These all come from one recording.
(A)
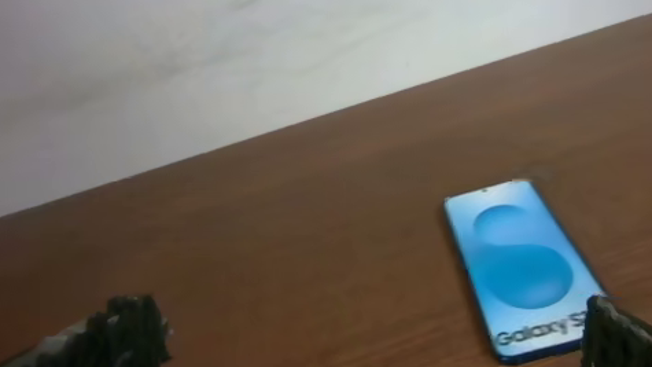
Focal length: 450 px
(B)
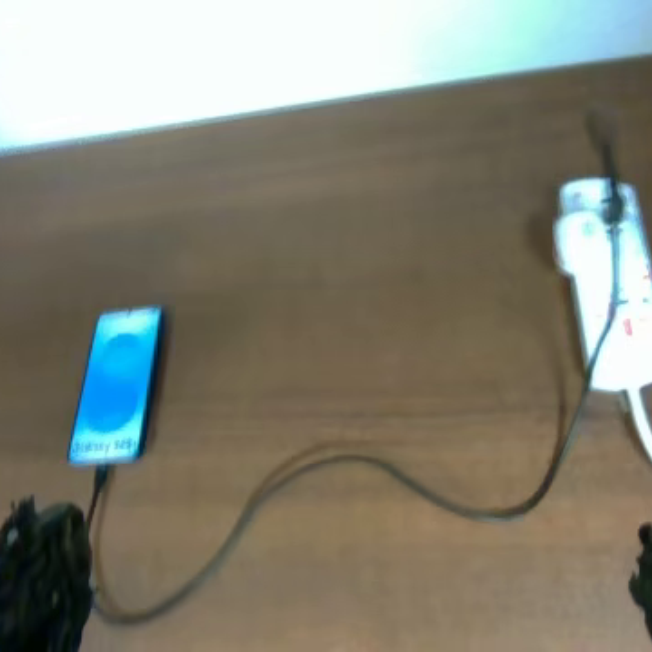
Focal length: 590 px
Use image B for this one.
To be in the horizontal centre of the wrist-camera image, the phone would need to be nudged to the right.
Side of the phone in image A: right.
